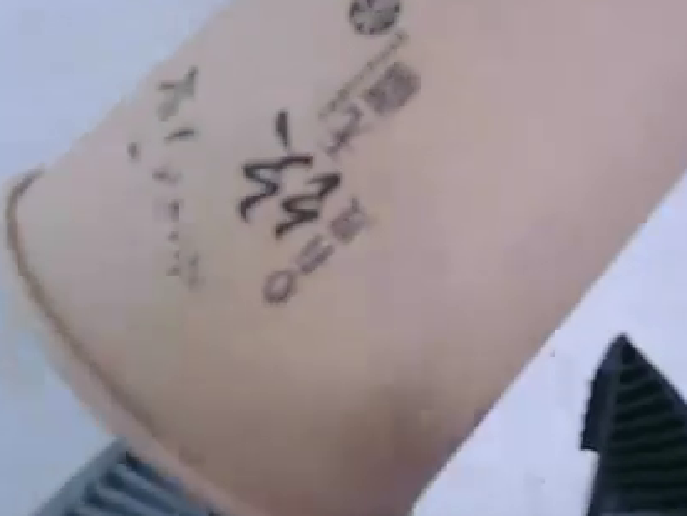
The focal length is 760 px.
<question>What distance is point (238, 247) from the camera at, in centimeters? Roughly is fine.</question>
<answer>Somewhere near 8 cm.</answer>
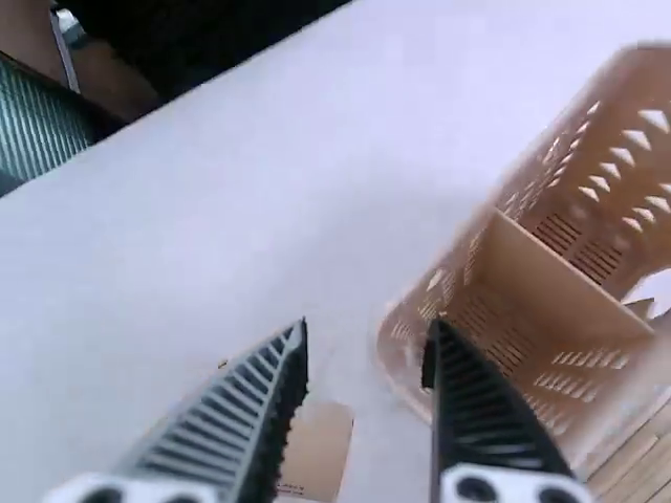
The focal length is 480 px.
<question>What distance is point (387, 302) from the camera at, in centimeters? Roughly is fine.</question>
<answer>Somewhere near 31 cm.</answer>
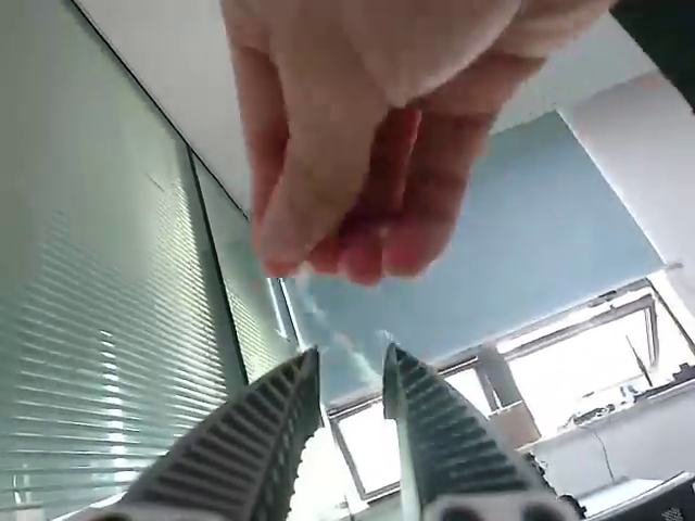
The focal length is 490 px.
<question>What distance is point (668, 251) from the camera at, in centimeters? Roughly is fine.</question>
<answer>Somewhere near 215 cm.</answer>
